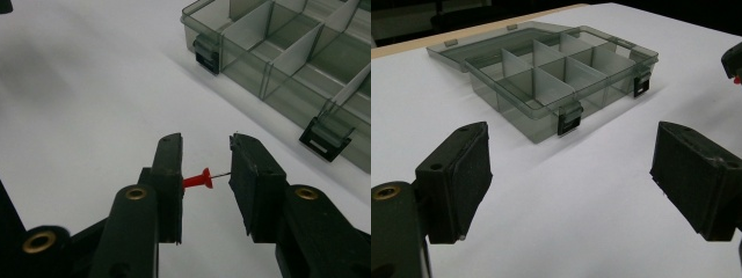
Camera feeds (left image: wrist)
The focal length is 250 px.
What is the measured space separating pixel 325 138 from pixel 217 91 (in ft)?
0.311

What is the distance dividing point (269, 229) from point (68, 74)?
0.799 ft

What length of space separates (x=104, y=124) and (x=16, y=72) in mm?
128

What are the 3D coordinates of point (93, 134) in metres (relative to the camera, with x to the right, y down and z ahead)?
(-0.077, -0.003, 0.210)

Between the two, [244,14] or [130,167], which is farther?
[244,14]

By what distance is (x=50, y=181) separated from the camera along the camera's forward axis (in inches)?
7.53

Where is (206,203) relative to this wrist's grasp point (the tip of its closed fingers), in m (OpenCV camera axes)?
(0.005, 0.038, 0.060)

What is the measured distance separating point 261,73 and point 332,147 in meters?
0.072

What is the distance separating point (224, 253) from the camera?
0.510ft

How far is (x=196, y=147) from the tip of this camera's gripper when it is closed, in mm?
83

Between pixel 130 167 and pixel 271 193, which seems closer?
pixel 271 193

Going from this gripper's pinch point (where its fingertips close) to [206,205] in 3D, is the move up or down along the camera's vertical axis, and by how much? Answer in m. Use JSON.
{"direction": "down", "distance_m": 0.039}

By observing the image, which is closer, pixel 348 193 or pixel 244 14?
pixel 348 193

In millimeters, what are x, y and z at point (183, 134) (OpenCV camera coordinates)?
(-1, -3, 202)

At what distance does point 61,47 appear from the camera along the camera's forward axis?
0.274 metres

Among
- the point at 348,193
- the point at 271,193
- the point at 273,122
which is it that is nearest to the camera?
the point at 271,193

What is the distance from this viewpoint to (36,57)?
268 mm

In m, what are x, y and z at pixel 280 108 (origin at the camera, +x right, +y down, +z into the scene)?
(0.075, -0.024, 0.199)

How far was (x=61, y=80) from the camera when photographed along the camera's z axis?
24.7cm

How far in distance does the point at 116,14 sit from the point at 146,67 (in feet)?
0.339

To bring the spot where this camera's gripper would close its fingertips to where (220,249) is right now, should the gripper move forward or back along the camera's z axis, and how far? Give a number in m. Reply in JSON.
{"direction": "forward", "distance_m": 0.044}

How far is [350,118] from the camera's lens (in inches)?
5.91

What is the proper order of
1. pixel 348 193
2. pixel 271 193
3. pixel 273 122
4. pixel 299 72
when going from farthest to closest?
pixel 299 72 > pixel 273 122 > pixel 348 193 > pixel 271 193

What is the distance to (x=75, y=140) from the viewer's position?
208mm

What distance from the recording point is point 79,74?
249mm

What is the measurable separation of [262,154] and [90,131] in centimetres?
16.9

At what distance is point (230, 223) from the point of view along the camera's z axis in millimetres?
164
